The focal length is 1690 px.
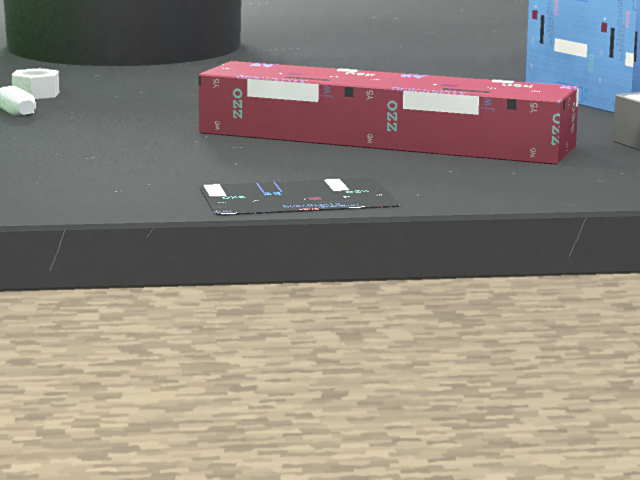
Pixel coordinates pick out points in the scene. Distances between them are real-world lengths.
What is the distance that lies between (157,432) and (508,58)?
1.807 m

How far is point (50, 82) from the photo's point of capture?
39.81 inches

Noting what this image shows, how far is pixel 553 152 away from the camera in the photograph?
2.798ft

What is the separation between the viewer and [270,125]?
35.59 inches

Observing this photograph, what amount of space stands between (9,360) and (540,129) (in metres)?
2.466

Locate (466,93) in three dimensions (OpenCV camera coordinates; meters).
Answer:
(0.075, -0.075, 0.862)

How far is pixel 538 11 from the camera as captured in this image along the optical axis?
102.0 centimetres

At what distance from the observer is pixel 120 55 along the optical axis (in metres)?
1.119

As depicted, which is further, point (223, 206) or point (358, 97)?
point (358, 97)

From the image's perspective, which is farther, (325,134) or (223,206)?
(325,134)

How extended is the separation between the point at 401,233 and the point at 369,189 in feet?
0.165

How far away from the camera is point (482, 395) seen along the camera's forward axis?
3039 millimetres

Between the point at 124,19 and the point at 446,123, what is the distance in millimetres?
323

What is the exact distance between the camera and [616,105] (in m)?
0.900

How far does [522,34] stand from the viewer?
1262mm

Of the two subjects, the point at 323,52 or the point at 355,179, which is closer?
the point at 355,179

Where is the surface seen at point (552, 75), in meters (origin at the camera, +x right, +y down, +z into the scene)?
(0.141, -0.099, 1.019)
